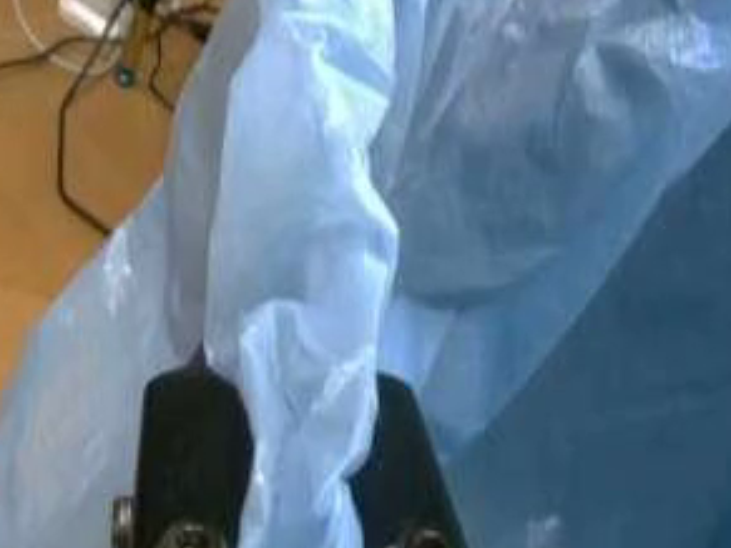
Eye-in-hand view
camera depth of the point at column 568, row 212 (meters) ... 0.18
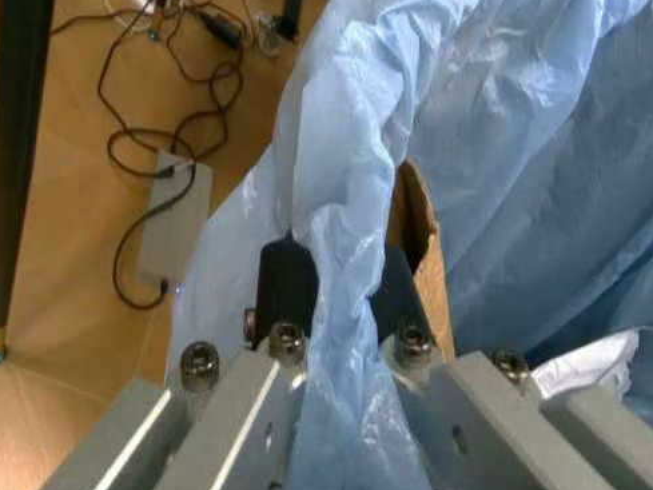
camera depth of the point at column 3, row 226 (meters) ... 0.52
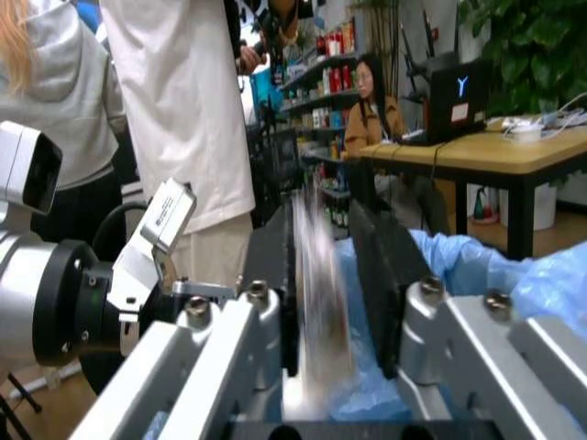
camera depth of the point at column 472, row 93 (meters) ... 1.41
